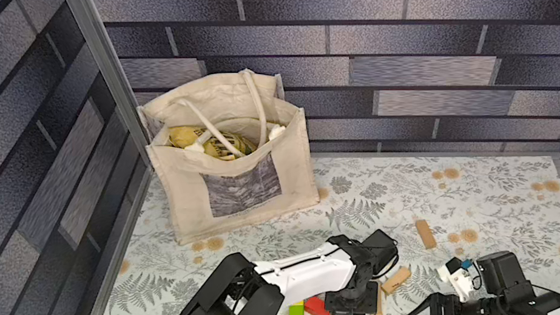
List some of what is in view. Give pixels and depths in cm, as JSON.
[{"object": "yellow items inside bag", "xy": [181, 137], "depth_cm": 92.3}, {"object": "beige canvas tote bag", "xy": [227, 150], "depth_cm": 91.5}]
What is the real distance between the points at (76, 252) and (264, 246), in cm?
39.4
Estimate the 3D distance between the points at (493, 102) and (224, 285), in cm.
88.6
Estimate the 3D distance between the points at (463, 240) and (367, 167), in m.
0.326
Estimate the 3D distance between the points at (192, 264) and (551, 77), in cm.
97.7
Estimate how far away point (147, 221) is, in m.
1.101
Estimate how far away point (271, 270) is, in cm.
56.1
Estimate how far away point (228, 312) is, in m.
0.547
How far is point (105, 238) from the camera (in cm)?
105.9
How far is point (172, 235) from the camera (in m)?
1.055
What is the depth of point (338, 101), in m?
1.144
